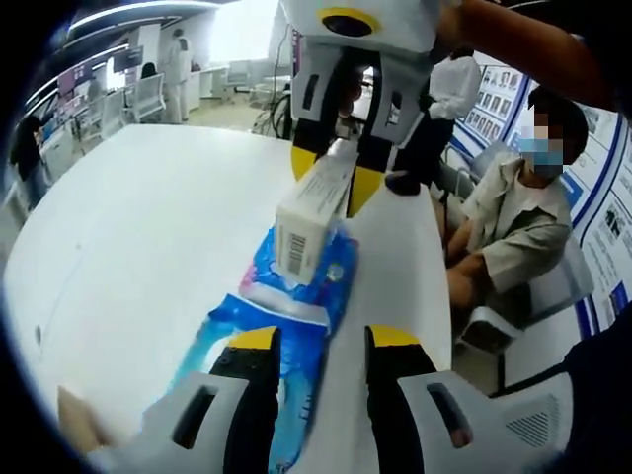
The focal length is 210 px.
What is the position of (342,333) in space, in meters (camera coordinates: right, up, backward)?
(0.019, -0.105, -0.205)

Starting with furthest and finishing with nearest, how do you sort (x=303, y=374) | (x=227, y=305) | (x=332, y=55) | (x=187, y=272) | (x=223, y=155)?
1. (x=223, y=155)
2. (x=187, y=272)
3. (x=227, y=305)
4. (x=303, y=374)
5. (x=332, y=55)

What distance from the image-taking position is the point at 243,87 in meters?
3.209

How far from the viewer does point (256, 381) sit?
5.6 cm

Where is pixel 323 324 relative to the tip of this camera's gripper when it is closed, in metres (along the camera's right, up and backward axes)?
(0.002, -0.029, -0.051)

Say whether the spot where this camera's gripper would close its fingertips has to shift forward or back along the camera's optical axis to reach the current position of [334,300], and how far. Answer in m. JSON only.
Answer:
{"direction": "forward", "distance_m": 0.066}

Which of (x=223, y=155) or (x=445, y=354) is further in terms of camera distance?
(x=223, y=155)

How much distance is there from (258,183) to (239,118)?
2.986m

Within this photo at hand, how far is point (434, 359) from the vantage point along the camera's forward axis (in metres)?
0.194

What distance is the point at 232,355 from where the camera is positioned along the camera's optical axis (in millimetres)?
69

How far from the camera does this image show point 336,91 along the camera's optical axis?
0.391 ft

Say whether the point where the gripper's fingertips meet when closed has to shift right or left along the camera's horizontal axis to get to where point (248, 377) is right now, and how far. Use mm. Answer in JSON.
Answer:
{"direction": "left", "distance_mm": 24}

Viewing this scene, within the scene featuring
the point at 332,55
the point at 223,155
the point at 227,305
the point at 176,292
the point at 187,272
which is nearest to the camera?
the point at 332,55

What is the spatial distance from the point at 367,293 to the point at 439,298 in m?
0.115

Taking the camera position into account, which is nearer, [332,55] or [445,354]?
[332,55]

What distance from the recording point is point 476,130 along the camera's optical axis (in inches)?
72.32

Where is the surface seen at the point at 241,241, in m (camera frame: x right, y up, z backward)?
(-0.108, -0.008, -0.258)

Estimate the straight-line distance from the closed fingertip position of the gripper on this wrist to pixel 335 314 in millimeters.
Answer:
69

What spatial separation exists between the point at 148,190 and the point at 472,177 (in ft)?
6.104

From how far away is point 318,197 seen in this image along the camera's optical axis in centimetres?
11.2

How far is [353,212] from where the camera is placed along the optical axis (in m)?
0.159

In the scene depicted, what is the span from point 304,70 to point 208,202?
0.842ft

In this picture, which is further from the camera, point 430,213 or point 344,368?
point 430,213

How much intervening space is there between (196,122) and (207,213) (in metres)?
3.111

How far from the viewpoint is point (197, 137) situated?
442 mm

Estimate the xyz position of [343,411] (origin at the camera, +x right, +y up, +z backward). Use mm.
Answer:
(18, -169, -146)

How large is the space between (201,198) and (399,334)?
331mm
